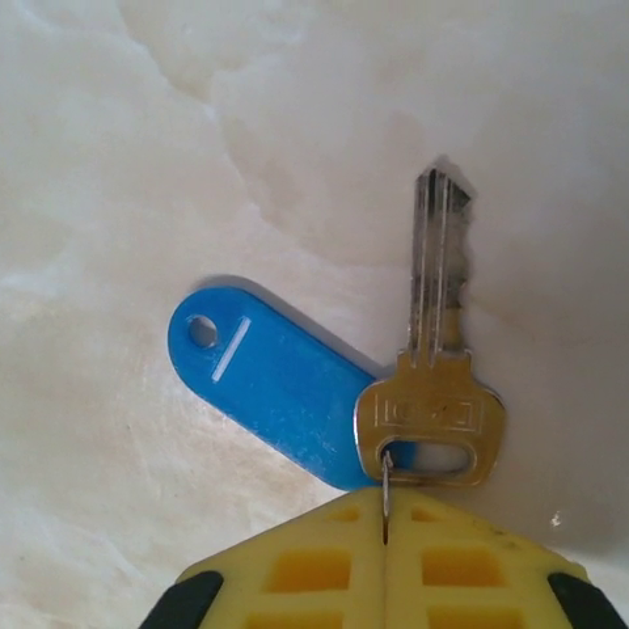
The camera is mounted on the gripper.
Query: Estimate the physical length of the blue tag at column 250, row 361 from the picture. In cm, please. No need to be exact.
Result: My estimate is 4 cm.
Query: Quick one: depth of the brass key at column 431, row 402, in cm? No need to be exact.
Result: Depth: 9 cm.
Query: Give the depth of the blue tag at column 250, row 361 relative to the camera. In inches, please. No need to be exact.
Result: Roughly 4 in.
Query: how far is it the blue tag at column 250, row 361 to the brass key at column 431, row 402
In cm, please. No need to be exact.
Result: They're about 3 cm apart.
